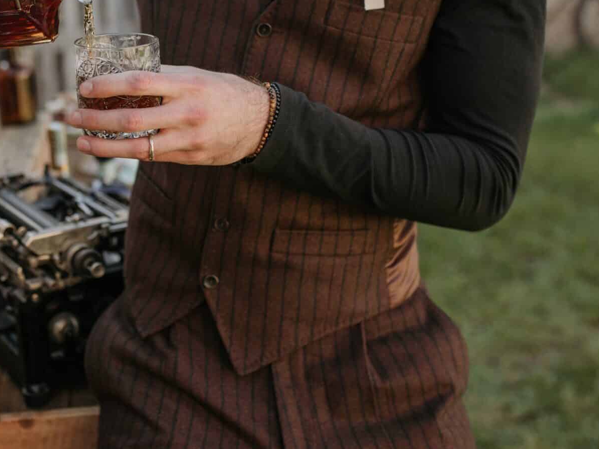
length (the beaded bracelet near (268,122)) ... 7 cm
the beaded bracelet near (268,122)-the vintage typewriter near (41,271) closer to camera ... the beaded bracelet
